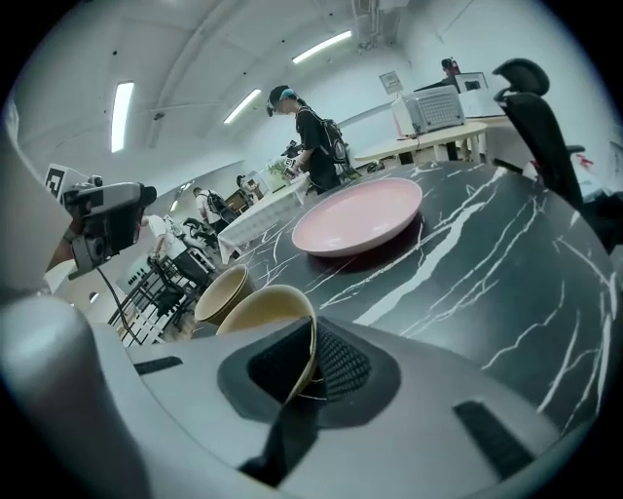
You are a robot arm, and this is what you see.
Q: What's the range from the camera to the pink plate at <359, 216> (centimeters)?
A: About 28.0 centimeters
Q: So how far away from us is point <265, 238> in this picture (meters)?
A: About 0.496 meters
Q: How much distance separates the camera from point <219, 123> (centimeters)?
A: About 309.5 centimeters
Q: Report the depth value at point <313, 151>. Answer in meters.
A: About 1.087 meters
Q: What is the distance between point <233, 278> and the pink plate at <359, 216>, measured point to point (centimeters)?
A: About 27.3 centimeters
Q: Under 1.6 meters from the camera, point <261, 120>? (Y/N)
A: N
